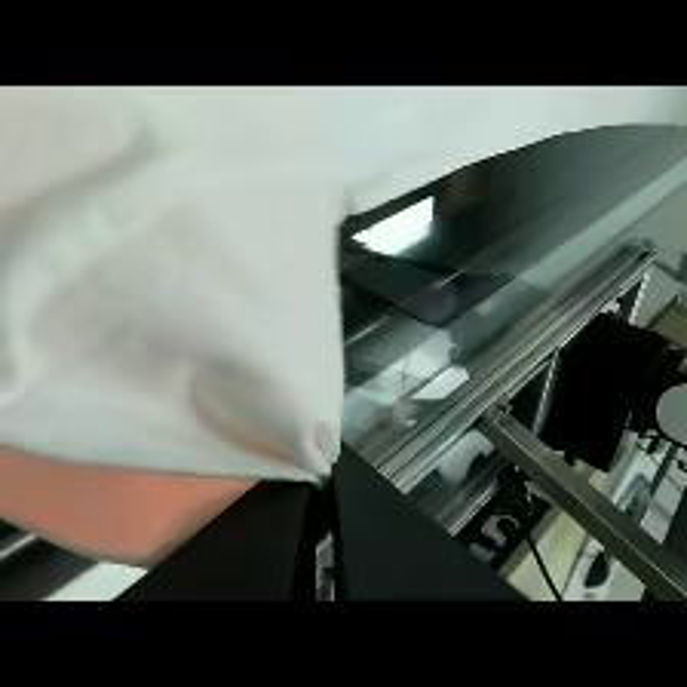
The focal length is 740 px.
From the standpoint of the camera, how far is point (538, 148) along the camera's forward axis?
1.683 feet

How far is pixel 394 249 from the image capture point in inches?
16.54

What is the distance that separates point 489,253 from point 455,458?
6.74 inches

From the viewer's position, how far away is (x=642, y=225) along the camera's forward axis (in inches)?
29.84

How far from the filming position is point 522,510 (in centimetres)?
78.0

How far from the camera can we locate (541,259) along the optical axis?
0.575 meters

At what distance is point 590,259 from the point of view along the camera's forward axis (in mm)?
673

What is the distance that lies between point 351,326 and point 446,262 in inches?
3.75

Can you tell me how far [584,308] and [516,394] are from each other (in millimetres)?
134

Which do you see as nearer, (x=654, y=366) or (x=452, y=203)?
(x=452, y=203)

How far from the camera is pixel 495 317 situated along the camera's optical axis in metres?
0.552

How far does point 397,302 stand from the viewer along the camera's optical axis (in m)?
0.449

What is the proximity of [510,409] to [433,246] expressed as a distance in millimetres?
204

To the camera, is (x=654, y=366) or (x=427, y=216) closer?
(x=427, y=216)

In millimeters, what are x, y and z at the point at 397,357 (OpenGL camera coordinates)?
(48, -1, -460)

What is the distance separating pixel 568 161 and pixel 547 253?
2.82 inches

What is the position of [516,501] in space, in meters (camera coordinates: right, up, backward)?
(0.199, -0.149, -0.748)

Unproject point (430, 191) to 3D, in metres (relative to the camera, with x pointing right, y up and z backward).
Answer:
(0.063, 0.093, -0.420)

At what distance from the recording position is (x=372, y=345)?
0.440 m

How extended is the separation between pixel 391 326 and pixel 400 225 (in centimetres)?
6.8
